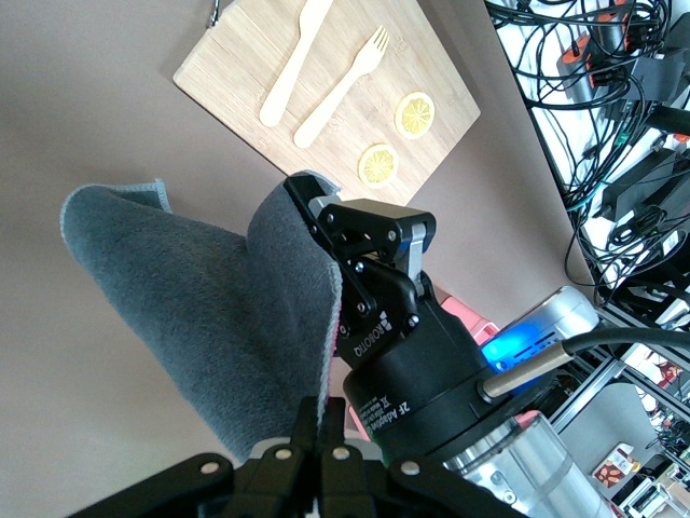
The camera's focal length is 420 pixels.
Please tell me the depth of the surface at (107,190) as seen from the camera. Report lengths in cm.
Approximately 39.0 centimetres.
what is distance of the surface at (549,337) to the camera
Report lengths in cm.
Approximately 27.1 centimetres.
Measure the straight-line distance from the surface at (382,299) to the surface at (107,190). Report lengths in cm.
Approximately 31.1 centimetres.
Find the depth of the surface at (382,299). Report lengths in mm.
Approximately 219 millimetres.
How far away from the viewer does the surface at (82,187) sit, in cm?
Approximately 39.3 centimetres.
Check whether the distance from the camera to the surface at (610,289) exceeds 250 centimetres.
No.
